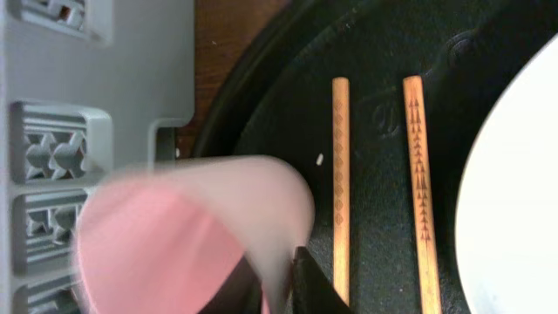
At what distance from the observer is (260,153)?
0.171 m

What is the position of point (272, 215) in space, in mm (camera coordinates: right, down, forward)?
(-1, 21, 101)

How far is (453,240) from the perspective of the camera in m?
0.123

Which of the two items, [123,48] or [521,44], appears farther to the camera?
[123,48]

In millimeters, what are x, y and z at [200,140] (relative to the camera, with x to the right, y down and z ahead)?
(-46, -9, 171)

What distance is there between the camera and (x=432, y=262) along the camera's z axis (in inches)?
4.90

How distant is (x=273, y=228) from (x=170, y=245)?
0.058 meters

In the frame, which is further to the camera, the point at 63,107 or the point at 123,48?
the point at 123,48

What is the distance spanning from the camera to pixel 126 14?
0.159 m

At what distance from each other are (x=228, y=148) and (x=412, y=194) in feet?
0.346

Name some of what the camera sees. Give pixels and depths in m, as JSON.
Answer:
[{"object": "pale grey plate", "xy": [514, 192], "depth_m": 0.107}]

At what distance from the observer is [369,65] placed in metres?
0.140

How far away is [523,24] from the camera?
0.112m

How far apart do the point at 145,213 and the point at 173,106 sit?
0.290ft

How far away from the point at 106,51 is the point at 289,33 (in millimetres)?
98

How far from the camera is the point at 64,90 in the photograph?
133 millimetres

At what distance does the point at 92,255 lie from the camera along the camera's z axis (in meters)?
0.105
